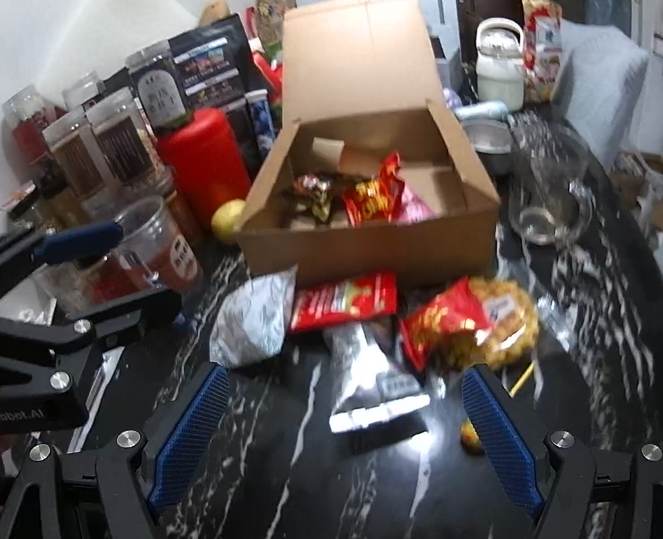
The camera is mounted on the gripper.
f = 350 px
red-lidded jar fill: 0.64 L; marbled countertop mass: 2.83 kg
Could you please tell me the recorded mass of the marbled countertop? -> The recorded mass of the marbled countertop is 2.83 kg.
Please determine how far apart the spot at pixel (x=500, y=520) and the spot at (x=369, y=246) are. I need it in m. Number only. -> 0.239
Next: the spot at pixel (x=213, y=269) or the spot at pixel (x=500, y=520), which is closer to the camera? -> spot at pixel (x=500, y=520)
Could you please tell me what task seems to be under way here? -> Sorting or packing packaged snacks
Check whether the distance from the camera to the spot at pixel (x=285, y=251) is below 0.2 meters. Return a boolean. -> false
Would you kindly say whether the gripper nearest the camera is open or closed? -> The gripper is open, with a wide gap between its blue-padded fingers.
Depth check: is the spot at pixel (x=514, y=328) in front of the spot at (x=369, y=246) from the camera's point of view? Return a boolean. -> true
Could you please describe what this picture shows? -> A gripper with blue-padded fingers is held over a dark marbled countertop with several wrapped snacks, an open cardboard box holding more packets, and jars and other kitchen items around it.
